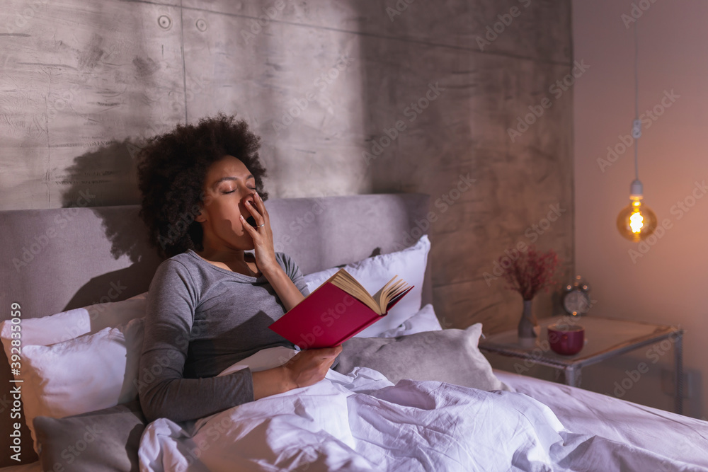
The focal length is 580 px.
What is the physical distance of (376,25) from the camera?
2.41 m

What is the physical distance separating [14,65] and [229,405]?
3.73 ft

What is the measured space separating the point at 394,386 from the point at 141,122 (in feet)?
3.80

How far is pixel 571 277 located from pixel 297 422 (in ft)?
8.07

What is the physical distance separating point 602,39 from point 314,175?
179cm

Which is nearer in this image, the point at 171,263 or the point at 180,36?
the point at 171,263

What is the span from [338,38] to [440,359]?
1.34 metres

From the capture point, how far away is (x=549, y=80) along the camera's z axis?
10.1 ft

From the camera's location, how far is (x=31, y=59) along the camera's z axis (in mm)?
1650

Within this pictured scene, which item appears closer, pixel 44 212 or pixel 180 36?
pixel 44 212

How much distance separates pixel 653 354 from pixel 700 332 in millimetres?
245

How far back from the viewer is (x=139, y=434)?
4.21 feet

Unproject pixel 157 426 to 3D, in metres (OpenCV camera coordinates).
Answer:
(-0.43, 0.41, 1.26)

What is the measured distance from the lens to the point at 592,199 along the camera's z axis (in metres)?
3.11

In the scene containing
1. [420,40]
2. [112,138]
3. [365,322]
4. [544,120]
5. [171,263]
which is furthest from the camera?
[544,120]

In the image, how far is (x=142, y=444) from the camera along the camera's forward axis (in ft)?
4.01

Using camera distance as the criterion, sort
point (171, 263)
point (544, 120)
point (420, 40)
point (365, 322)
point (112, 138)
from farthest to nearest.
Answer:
point (544, 120)
point (420, 40)
point (112, 138)
point (171, 263)
point (365, 322)

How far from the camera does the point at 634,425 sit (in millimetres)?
1570

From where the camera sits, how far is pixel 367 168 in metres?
2.43

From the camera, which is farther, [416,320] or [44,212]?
[416,320]

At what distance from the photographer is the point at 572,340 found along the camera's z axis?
2250 mm

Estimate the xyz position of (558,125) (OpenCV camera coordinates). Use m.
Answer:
(1.10, -0.60, 3.12)

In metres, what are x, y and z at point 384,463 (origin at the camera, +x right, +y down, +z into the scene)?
(0.06, 0.46, 1.18)
